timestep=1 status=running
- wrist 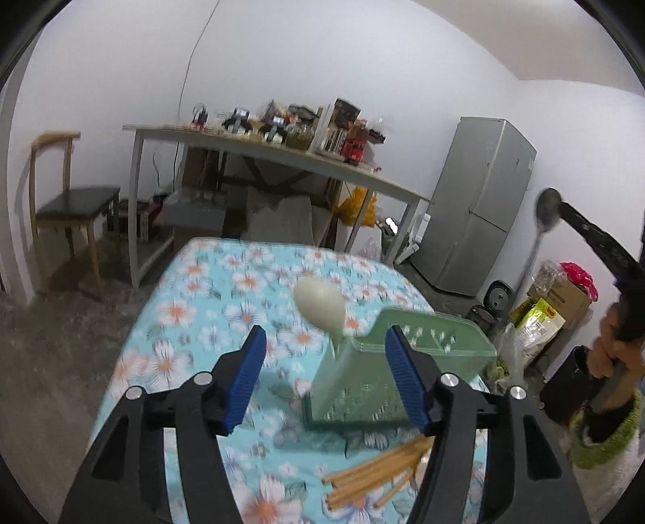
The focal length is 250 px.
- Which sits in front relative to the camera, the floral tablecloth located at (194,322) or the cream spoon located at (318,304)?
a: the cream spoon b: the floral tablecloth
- a
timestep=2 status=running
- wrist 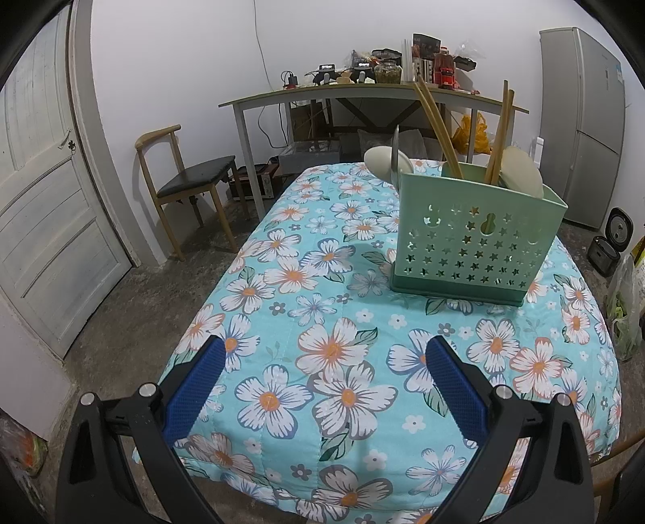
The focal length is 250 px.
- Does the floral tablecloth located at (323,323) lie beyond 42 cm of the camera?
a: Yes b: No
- b
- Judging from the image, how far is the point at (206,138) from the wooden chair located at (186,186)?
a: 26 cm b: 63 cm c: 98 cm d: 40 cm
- b
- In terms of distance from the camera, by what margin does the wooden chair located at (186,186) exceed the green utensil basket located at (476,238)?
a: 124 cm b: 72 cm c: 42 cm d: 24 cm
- b
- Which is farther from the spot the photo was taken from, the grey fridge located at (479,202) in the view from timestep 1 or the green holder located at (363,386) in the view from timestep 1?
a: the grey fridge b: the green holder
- a
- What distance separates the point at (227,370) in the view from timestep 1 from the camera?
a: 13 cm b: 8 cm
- b
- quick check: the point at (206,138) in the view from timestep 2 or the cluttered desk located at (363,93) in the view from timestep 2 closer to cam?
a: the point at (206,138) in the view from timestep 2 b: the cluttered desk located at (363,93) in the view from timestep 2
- b
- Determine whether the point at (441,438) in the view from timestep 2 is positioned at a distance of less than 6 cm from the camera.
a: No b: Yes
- a
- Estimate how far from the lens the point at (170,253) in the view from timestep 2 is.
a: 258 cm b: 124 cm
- b
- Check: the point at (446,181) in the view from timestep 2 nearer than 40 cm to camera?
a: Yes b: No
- a
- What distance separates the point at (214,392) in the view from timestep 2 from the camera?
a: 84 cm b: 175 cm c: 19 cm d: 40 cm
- c
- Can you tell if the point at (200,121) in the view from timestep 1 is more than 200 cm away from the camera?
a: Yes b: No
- b
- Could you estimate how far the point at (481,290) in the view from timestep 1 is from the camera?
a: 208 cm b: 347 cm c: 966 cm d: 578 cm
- a
